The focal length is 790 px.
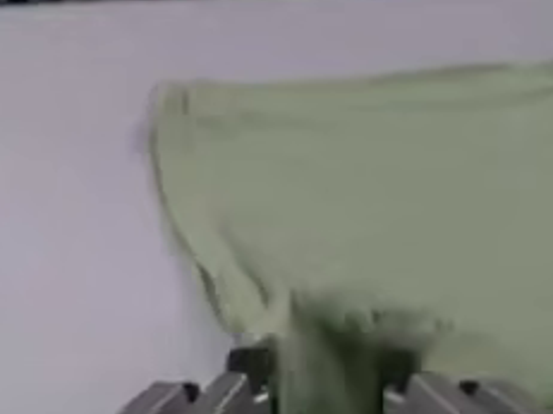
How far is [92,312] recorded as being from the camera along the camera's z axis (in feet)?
1.105

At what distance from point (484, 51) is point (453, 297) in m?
0.306

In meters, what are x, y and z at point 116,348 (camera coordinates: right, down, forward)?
(-0.064, 0.056, 0.318)

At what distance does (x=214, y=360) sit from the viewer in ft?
1.026

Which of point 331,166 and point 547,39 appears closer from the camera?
point 331,166

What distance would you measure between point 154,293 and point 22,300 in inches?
2.23

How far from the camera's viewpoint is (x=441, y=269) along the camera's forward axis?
1.156 feet

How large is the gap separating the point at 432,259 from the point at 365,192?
63 mm

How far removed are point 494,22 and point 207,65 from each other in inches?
9.64

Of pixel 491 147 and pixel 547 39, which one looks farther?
pixel 547 39

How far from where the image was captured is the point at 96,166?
17.22 inches

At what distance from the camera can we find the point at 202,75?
0.539 meters

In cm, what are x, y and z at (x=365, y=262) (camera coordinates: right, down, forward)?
(4.0, 2.4, 35.6)

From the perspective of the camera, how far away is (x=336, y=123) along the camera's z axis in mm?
464

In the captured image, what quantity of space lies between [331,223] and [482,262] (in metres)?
0.073

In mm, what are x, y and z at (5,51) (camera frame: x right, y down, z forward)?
(-198, -114, 568)

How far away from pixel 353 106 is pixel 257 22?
17.7 cm

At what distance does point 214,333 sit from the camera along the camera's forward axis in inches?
12.79

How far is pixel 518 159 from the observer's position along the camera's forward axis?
43.9 cm

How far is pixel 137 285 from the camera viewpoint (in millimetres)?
351
